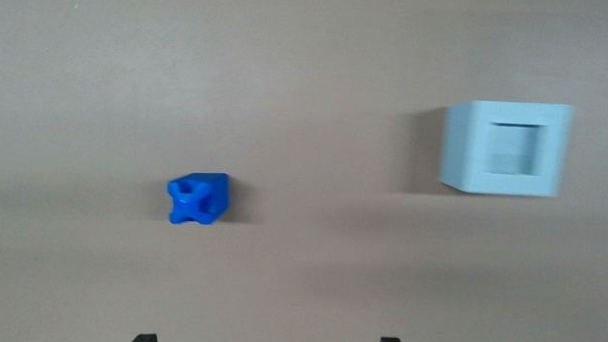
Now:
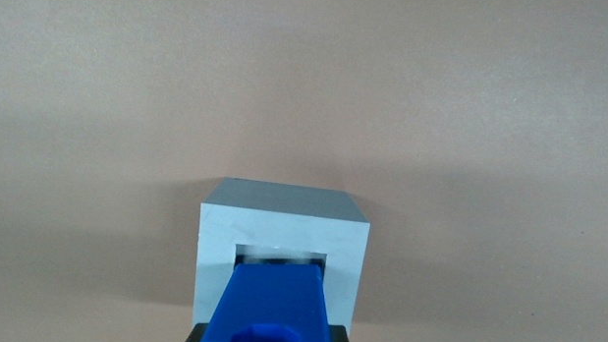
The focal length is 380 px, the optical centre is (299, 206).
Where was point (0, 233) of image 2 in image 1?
[312, 152]
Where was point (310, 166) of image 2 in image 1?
[503, 94]
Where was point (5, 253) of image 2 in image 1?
[314, 165]
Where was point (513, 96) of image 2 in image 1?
out of view
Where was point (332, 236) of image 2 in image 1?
[549, 113]
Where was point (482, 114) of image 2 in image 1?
out of view
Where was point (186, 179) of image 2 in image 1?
[426, 109]
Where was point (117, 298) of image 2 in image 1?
[380, 190]
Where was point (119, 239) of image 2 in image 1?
[383, 151]
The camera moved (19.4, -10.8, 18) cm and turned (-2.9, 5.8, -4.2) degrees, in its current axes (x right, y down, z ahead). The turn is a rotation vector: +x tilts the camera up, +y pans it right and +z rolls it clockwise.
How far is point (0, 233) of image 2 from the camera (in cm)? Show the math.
In image 1: (312, 152)
Lens distortion: small
Without the rotation = (312, 152) rotated by (2.9, -5.8, 4.2) degrees = (278, 132)
Shift in x = 278 − 0 = 278 px
Pixels from centre = 278 − 299 = -21 px
Depth = (focal length × move right − pixels from centre × move ahead) ÷ shift = (380 × 19.4 − (-21) × 18) ÷ 278 = (7372 − (-378)) ÷ 278 = 7750 ÷ 278 = 27.9 cm
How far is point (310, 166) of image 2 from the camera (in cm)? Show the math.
In image 1: (503, 94)
Lens distortion: small
Without the rotation = (503, 94) rotated by (2.9, -5.8, 4.2) degrees = (466, 92)
Shift in x = 466 − 310 = 156 px
Pixels from centre = 466 − 299 = 167 px
Depth = (focal length × move right − pixels from centre × move ahead) ÷ shift = (380 × 19.4 − 167 × 18) ÷ 156 = (7372 − 3006) ÷ 156 = 4366 ÷ 156 = 28.0 cm
